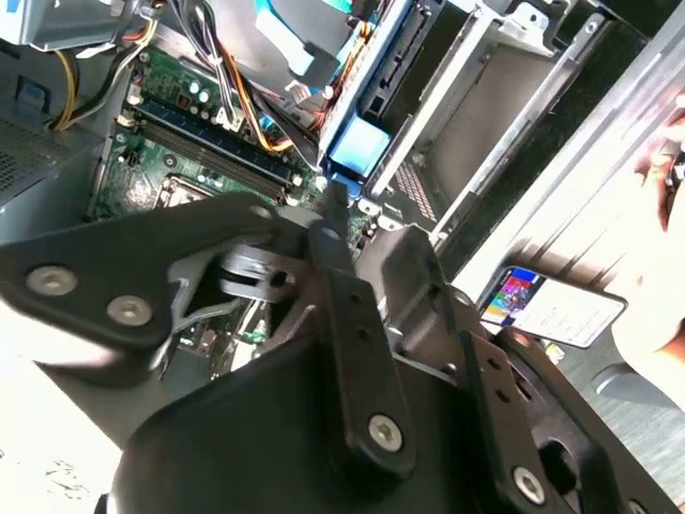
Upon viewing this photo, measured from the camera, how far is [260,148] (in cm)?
35.6

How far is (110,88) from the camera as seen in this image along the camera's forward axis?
0.338 meters

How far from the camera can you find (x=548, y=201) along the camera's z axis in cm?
41.5

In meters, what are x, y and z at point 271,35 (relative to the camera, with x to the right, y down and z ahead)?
(-0.027, -0.085, 0.163)

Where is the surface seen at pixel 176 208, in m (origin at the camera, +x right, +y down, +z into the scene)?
(-0.036, -0.010, 0.093)

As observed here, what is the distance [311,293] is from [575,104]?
176 mm

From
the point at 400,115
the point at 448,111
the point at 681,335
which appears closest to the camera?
the point at 400,115

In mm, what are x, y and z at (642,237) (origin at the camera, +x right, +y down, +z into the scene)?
(312, -18, 433)

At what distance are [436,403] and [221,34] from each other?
1.141 feet

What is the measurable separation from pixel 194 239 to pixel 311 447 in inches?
1.92

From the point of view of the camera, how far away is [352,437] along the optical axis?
0.060 metres

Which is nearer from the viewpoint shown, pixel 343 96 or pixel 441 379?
pixel 441 379

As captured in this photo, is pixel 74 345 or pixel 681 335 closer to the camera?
pixel 74 345

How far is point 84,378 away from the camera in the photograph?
6.4cm

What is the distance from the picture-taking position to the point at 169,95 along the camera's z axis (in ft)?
1.128

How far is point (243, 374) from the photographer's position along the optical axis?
0.070m

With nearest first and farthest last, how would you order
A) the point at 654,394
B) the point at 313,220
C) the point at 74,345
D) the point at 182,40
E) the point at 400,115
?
the point at 74,345 < the point at 313,220 < the point at 400,115 < the point at 182,40 < the point at 654,394

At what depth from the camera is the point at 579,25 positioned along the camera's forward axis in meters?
0.187

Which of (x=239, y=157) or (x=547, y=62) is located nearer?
(x=547, y=62)

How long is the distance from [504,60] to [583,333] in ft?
1.125

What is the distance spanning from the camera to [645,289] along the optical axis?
18.47 inches

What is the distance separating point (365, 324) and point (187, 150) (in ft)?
1.069

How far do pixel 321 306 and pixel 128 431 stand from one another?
40 mm
